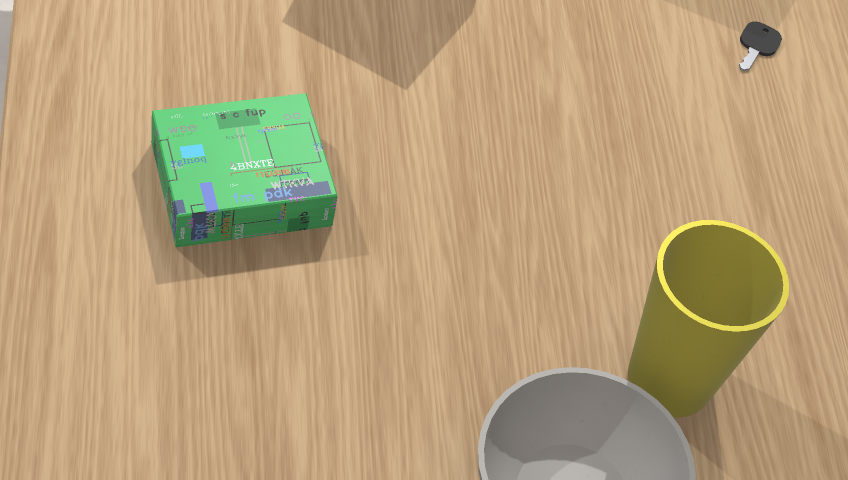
[request] Between the cup at x=717, y=292 and the box at x=242, y=169, what's the distance? No need to be exact. Tell me briefly.
[reply] Looks like 261 mm.
[request] The cup at x=717, y=292 is it farther from camera than the key at x=758, y=42?
[reply] No.
[request] Checking: how far is the box at x=242, y=169 from my camera right now? No need to be exact. Answer in a sentence.
[reply] I'd say 896 mm.
[request] If I'm looking through this camera, how far away is the point at x=587, y=380? No need to be exact. Answer in a sentence.
[reply] Its depth is about 843 mm.
[request] Depth to the point at x=423, y=286, please. No need to be exact. Answer in a sentence.
[reply] It's 903 mm away.
[request] Need depth of the point at x=666, y=443 from the camera. No need to be exact. Tell me briefly.
[reply] Approximately 834 mm.
